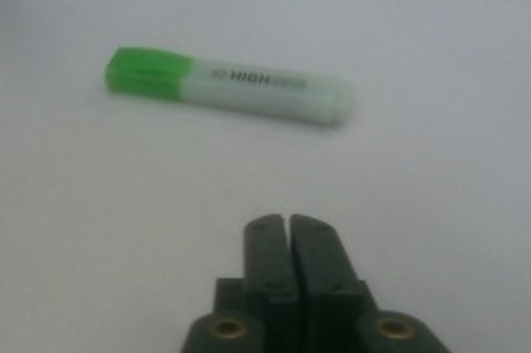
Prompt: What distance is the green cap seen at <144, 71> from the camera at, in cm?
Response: 23.0

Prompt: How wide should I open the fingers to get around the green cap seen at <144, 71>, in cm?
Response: 2.3

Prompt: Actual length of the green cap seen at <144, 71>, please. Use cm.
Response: 3.9

